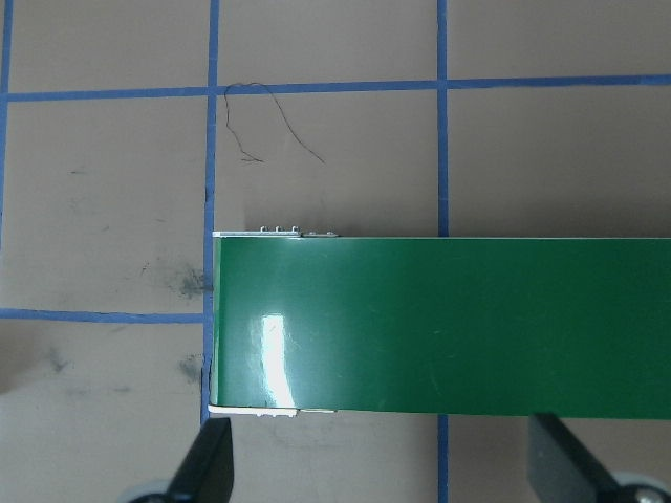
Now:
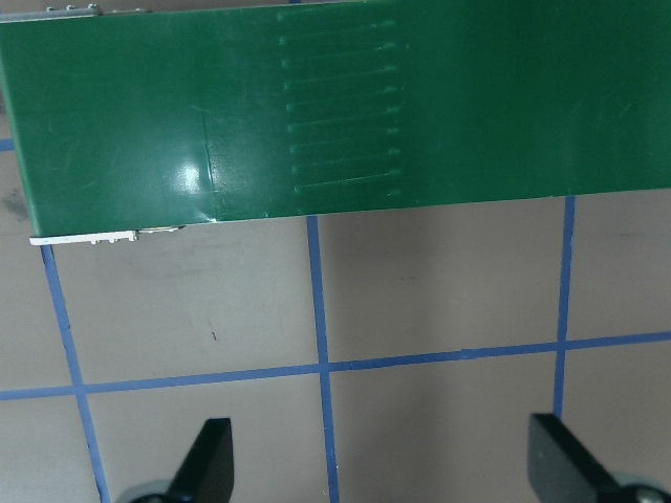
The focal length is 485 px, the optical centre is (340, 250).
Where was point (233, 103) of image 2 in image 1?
[396, 309]
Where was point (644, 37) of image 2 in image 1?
out of view
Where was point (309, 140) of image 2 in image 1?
[458, 346]
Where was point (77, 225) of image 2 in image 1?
[250, 399]
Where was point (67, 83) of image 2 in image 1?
[267, 284]
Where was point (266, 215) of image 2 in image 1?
[414, 408]
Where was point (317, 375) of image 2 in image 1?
out of view
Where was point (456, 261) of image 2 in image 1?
hidden
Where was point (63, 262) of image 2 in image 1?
hidden
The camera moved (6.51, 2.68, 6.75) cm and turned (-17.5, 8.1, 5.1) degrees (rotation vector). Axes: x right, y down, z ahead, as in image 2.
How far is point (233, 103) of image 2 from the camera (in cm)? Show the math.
Match in image 1: (396, 309)
Lens distortion: small
Without the rotation = (396, 309) rotated by (17.5, -8.1, -5.1) degrees = (325, 157)
Parallax in x = 325 - 233 = 92 px
Pixels from centre = 325 - 340 = -15 px
Depth = (focal length * move right - pixels from centre * move ahead) / parallax = (485 * 6.51 - (-15) * 6.75) / 92 = (3157.35 - (-101.25)) / 92 = 3258.6 / 92 = 35.4 cm
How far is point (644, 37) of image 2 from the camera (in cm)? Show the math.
Match in image 1: out of view, so can't triangulate
Depth by eye ≈ 35.2 cm
